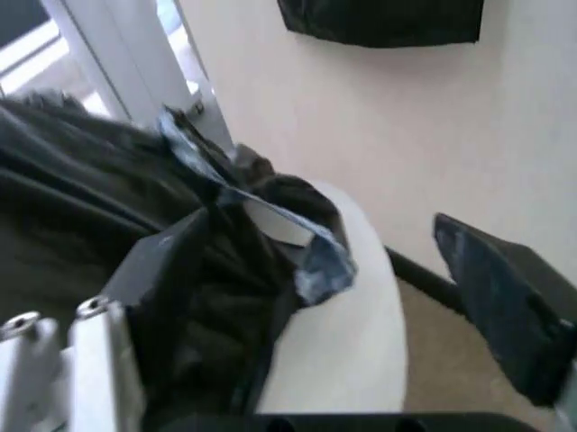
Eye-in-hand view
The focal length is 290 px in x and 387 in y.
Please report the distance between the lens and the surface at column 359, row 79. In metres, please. 0.444 m
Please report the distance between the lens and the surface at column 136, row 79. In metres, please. 1.244 m
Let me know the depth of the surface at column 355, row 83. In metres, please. 0.452 m
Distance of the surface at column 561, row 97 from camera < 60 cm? yes
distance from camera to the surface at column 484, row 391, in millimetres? 471 mm
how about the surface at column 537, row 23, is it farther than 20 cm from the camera yes
